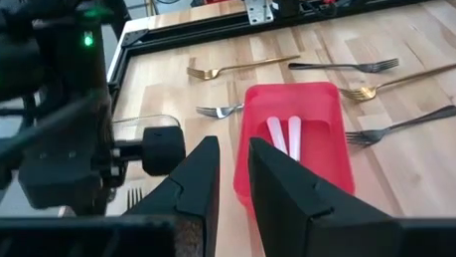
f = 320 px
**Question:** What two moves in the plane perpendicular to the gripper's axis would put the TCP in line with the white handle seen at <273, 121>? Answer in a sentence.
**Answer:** Shift 3.7 inches to the right and 5.9 inches down.

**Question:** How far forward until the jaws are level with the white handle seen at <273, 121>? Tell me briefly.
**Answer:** Something like 13.8 inches.

